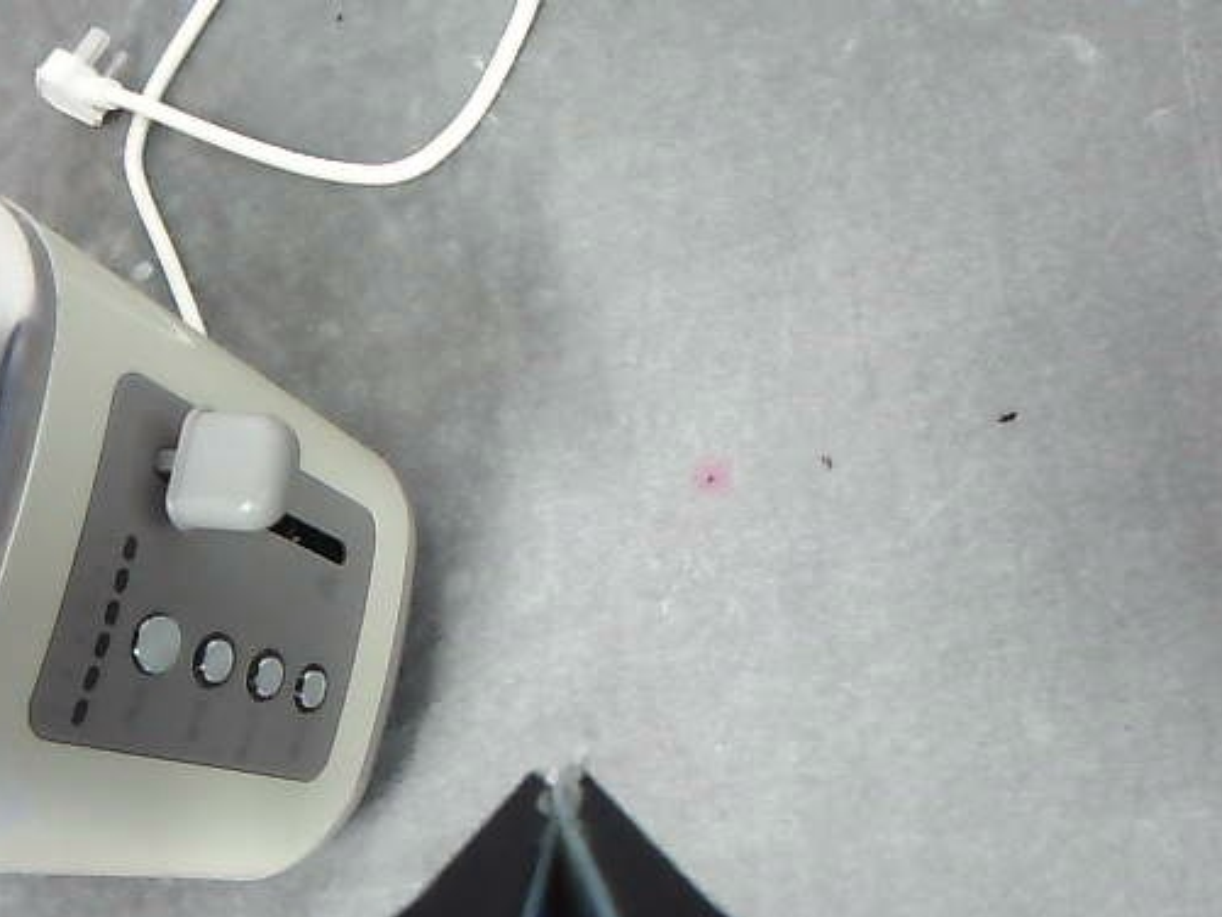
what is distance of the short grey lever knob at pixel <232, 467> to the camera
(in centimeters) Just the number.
23.6
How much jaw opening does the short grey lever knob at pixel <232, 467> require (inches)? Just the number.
1.1
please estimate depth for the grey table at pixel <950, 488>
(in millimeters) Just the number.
324
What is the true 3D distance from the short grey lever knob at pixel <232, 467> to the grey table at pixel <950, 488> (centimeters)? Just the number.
20.3
